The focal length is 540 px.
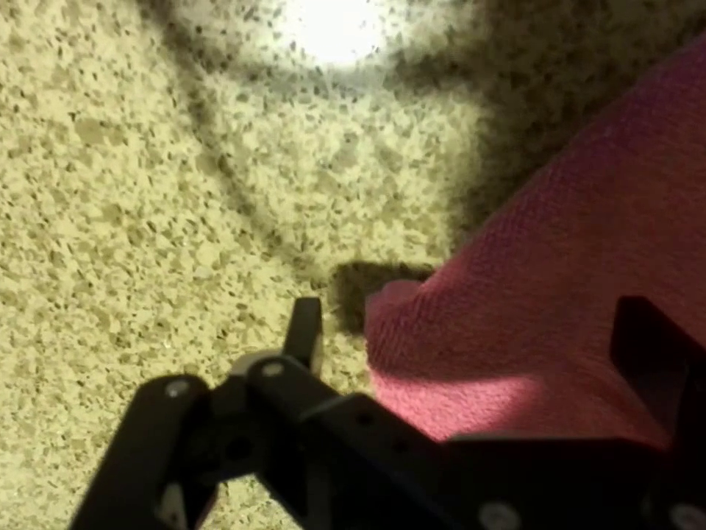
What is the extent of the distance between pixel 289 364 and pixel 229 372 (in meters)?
0.103

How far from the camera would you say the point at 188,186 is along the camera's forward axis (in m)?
0.191

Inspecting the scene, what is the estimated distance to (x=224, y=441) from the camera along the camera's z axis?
0.112 meters

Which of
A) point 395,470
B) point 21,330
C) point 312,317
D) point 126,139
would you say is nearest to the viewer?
point 395,470

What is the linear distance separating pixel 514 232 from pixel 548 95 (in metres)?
0.042

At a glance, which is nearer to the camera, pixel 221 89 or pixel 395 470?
pixel 395 470

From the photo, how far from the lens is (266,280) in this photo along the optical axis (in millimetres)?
199

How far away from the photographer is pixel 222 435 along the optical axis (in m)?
0.111

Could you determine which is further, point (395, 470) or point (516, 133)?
point (516, 133)

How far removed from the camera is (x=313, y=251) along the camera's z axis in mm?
191

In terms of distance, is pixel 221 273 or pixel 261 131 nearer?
pixel 261 131

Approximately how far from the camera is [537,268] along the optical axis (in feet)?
0.534

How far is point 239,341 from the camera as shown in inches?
8.32

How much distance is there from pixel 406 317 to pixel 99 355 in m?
0.133

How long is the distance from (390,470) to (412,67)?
12.3cm

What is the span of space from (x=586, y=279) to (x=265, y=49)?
0.401ft

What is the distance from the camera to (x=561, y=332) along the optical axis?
0.172m

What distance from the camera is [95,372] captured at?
230 millimetres

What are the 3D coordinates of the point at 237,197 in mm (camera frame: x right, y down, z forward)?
(-40, -23, 189)

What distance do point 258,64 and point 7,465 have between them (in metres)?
0.226

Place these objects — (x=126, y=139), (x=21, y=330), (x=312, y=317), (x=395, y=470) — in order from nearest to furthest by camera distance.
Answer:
1. (x=395, y=470)
2. (x=312, y=317)
3. (x=126, y=139)
4. (x=21, y=330)

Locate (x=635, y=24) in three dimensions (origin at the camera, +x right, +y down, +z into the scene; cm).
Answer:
(7.9, -6.7, 14.8)

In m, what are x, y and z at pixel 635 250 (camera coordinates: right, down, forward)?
(0.085, -0.004, 0.159)
